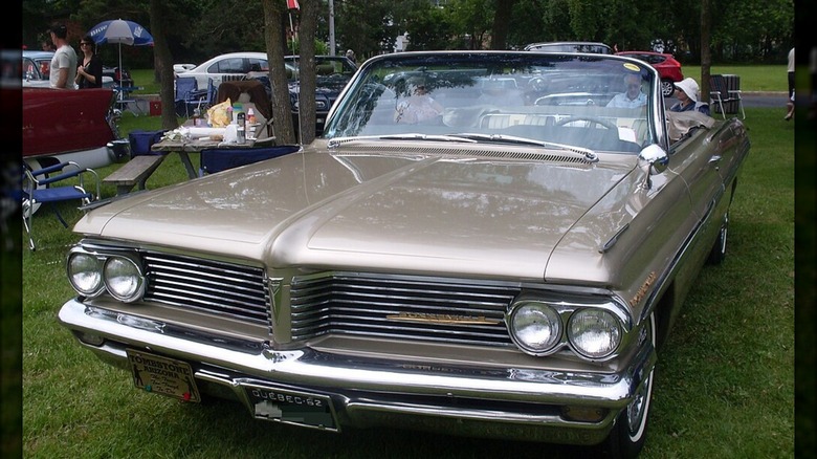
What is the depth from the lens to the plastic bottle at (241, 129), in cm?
693.8
